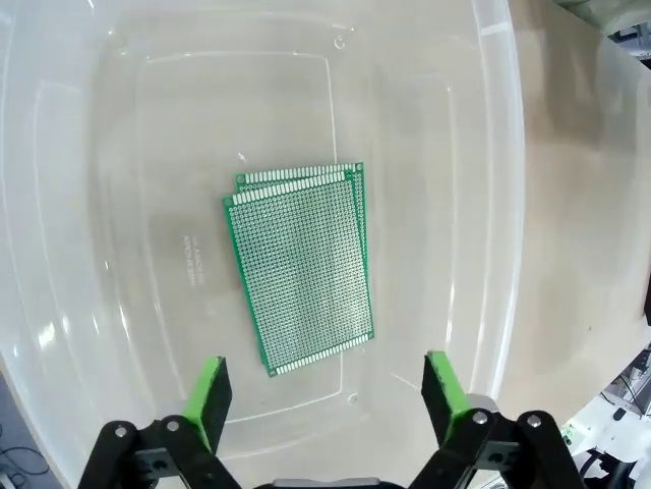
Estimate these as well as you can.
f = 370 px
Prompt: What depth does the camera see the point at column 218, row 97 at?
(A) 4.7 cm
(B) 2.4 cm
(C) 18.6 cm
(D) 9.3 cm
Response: C

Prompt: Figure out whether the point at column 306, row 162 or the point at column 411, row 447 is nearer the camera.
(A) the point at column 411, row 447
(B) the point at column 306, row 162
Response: B

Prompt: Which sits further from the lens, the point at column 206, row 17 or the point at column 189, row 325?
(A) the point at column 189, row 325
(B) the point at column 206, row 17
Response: A

